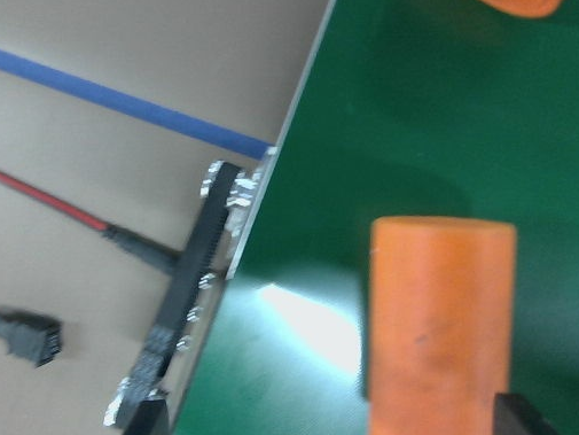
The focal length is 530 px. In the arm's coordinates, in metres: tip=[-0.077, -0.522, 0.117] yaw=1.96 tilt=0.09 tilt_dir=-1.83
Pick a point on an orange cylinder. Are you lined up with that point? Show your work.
Orange cylinder: at (440, 270)
Where the gripper would land: (327, 356)
Error right in the image ≈ 0.038 m
Error up in the image ≈ 0.038 m
Image right, in the arm's axes = (cos(yaw), sin(yaw)) = (cos(1.96), sin(1.96)) = (-0.379, 0.925)
Image up, in the arm's axes = (-sin(yaw), cos(yaw)) = (-0.925, -0.379)
Move = error right × image right + error up × image up = 0.038 × (-0.379, 0.925) + 0.038 × (-0.925, -0.379) = (-0.050, 0.021) m
Goal = tip + move = (-0.077, -0.522) + (-0.050, 0.021) = (-0.127, -0.501) m
Distance to move = √((-0.050)² + 0.021²) = 0.054 m
Lined up (within 0.02 m)? 0.054 ≥ 0.02, so no
